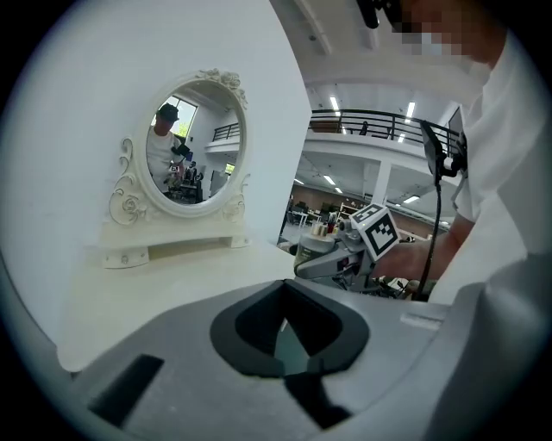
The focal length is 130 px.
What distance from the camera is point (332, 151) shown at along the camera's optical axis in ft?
10.778

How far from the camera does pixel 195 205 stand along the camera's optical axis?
59.4cm

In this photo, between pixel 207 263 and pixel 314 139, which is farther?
pixel 314 139

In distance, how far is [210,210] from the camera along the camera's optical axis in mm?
649

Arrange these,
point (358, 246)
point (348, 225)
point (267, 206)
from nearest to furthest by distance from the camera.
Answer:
1. point (358, 246)
2. point (348, 225)
3. point (267, 206)

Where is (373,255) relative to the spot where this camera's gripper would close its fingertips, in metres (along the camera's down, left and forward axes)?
(0.005, -0.144, 0.071)

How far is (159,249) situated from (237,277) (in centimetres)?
39.1

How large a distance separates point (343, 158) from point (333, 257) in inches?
167.17

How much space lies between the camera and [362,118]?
2.962 m

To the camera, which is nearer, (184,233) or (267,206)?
(184,233)

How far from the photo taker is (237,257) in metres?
0.665

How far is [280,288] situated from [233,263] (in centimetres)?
56.8

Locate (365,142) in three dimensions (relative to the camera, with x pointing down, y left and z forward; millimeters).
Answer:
(-1949, -2164, 2636)

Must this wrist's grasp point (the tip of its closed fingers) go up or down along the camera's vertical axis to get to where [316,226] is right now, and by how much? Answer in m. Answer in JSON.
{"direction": "up", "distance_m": 0.040}

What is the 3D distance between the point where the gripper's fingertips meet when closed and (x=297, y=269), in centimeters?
10.3

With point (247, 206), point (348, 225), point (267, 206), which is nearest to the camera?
point (348, 225)

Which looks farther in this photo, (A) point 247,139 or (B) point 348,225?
(A) point 247,139

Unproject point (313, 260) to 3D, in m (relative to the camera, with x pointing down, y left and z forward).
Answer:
(0.069, -0.057, 0.208)

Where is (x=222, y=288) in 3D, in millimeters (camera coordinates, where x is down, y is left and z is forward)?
(255, 206, 421)

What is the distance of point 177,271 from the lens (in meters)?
0.403

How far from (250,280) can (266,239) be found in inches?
30.97

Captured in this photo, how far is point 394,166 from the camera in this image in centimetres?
237.7

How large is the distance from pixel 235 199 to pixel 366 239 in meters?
0.748

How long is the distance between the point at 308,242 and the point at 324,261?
0.146ft

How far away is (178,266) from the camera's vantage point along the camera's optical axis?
1.411ft

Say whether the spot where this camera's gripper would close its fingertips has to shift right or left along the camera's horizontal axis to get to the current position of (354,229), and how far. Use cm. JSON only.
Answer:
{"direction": "right", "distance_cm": 13.4}

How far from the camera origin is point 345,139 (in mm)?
2940
